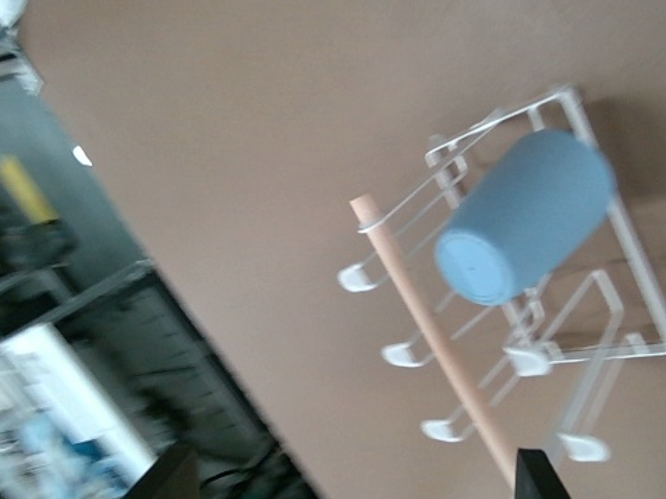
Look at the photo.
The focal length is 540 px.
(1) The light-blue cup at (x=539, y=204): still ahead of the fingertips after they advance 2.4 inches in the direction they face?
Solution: Yes
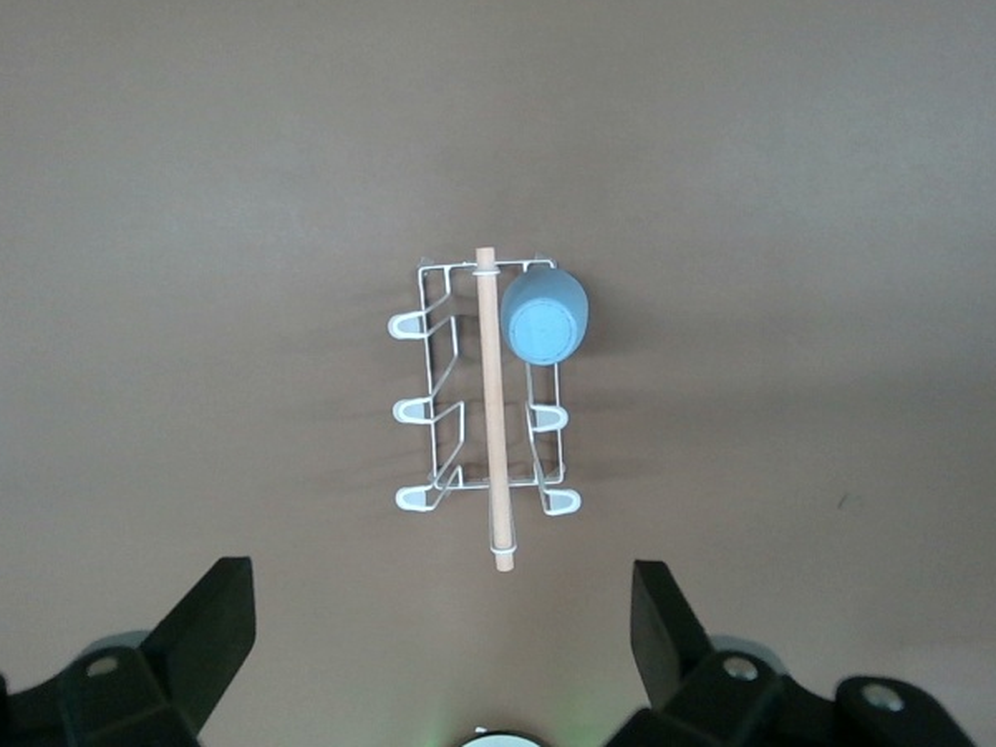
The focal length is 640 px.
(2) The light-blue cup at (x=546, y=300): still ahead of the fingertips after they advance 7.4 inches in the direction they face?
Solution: Yes
